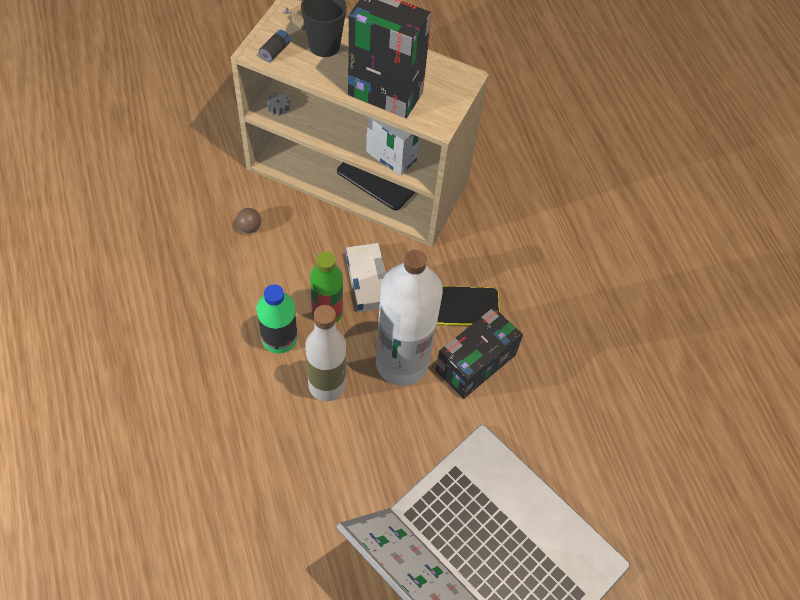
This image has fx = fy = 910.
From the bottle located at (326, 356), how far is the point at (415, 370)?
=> 0.17 m
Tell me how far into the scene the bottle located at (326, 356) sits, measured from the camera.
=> 1.32 m
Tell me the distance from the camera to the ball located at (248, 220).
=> 1.57 m
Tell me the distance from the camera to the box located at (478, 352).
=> 1.43 m
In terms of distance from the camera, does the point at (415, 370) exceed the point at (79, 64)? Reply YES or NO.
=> NO
